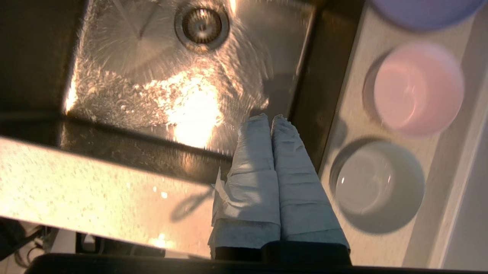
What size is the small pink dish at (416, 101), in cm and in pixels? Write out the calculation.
Physical span ≈ 12.0 cm
Endpoints: (408, 135), (430, 42)
Span in the image = sqrt((430 - 408)^2 + (135 - 42)^2) = 96 px
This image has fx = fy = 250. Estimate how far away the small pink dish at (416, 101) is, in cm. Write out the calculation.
Depth = focal length * physical span / span in the image = 250 * 12.0 / 96 = 31.2 cm
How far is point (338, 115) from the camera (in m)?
0.349
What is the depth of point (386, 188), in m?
0.362
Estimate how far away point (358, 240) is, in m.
0.349
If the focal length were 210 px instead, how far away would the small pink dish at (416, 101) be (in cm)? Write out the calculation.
Depth = focal length * physical span / span in the image = 210 * 12.0 / 96 = 26.2 cm
